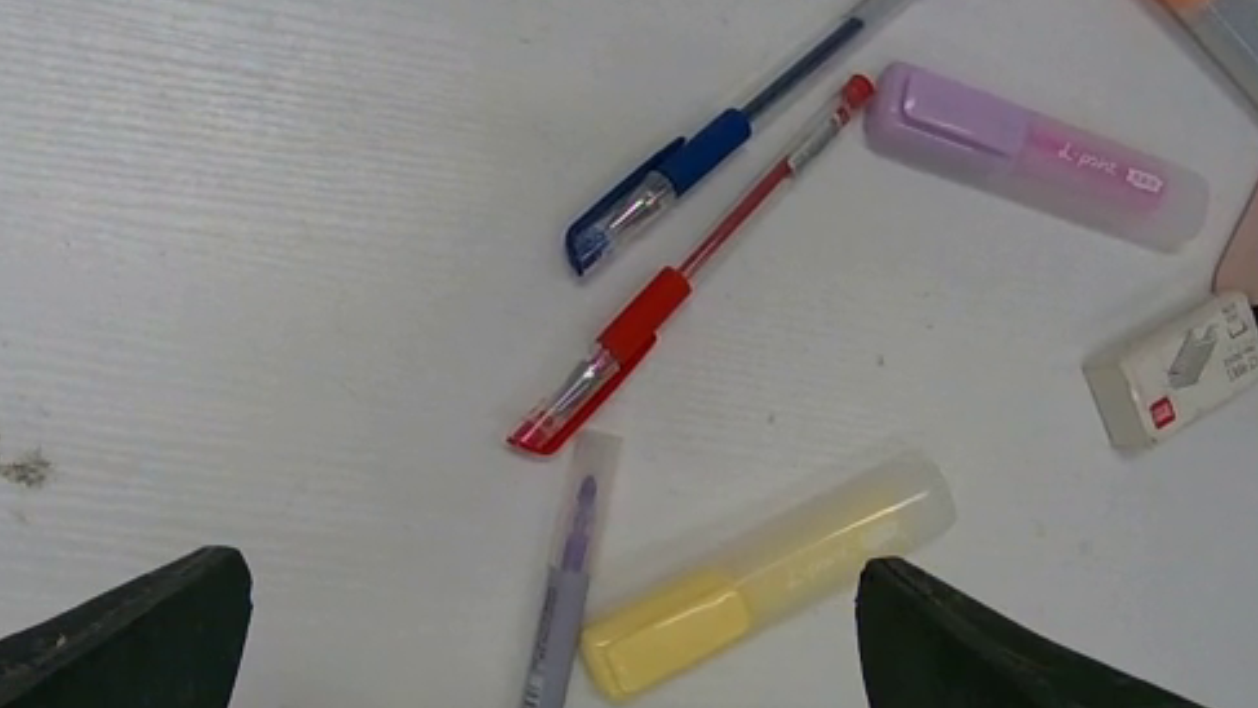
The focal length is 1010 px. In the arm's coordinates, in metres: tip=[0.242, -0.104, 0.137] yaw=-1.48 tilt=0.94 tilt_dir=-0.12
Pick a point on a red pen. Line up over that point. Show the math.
Red pen: pixel (626, 339)
Where the gripper would land: (434, 534)
Gap right in the picture ~ 0.051 m
Gap up in the picture ~ 0.052 m
Picture right, in the arm's axes = (cos(yaw), sin(yaw)) = (cos(-1.48), sin(-1.48)) = (0.091, -0.996)
Picture up, in the arm's axes = (-sin(yaw), cos(yaw)) = (0.996, 0.091)
Move = gap right * picture right + gap up * picture up = 0.051 * (0.091, -0.996) + 0.052 * (0.996, 0.091) = (0.056, -0.046) m
Goal = tip + move = (0.242, -0.104) + (0.056, -0.046) = (0.298, -0.150) m
Length of the move = sqrt(0.056**2 + (-0.046)**2) = 0.072 m
Already lined up (within 0.02 m)? 0.072 >= 0.02, so no
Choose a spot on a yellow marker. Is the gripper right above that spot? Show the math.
Yellow marker: pixel (804, 556)
Where the gripper would land: (434, 534)
Gap right in the picture ~ 0.104 m
Gap up in the picture ~ -0.007 m
Picture right, in the arm's axes = (cos(yaw), sin(yaw)) = (cos(-1.48), sin(-1.48)) = (0.091, -0.996)
Picture up, in the arm's axes = (-sin(yaw), cos(yaw)) = (0.996, 0.091)
Move = gap right * picture right + gap up * picture up = 0.104 * (0.091, -0.996) + (-0.007) * (0.996, 0.091) = (0.002, -0.104) m
Goal = tip + move = (0.242, -0.104) + (0.002, -0.104) = (0.244, -0.208) m
Length of the move = sqrt(0.002**2 + (-0.104)**2) = 0.104 m
Lined up (within 0.02 m)? 0.104 >= 0.02, so no
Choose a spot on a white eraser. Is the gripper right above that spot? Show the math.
White eraser: pixel (1171, 375)
Where the gripper would land: (434, 534)
Gap right in the picture ~ 0.222 m
Gap up in the picture ~ 0.046 m
Picture right, in the arm's axes = (cos(yaw), sin(yaw)) = (cos(-1.48), sin(-1.48)) = (0.091, -0.996)
Picture up, in the arm's axes = (-sin(yaw), cos(yaw)) = (0.996, 0.091)
Move = gap right * picture right + gap up * picture up = 0.222 * (0.091, -0.996) + 0.046 * (0.996, 0.091) = (0.066, -0.217) m
Goal = tip + move = (0.242, -0.104) + (0.066, -0.217) = (0.308, -0.321) m
Length of the move = sqrt(0.066**2 + (-0.217)**2) = 0.227 m
Lined up (within 0.02 m)? 0.227 >= 0.02, so no
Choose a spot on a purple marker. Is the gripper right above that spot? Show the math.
Purple marker: pixel (951, 130)
Where the gripper would land: (434, 534)
Gap right in the picture ~ 0.145 m
Gap up in the picture ~ 0.115 m
Picture right, in the arm's axes = (cos(yaw), sin(yaw)) = (cos(-1.48), sin(-1.48)) = (0.091, -0.996)
Picture up, in the arm's axes = (-sin(yaw), cos(yaw)) = (0.996, 0.091)
Move = gap right * picture right + gap up * picture up = 0.145 * (0.091, -0.996) + 0.115 * (0.996, 0.091) = (0.128, -0.134) m
Goal = tip + move = (0.242, -0.104) + (0.128, -0.134) = (0.370, -0.238) m
Length of the move = sqrt(0.128**2 + (-0.134)**2) = 0.185 m
Lined up (within 0.02 m)? 0.185 >= 0.02, so no
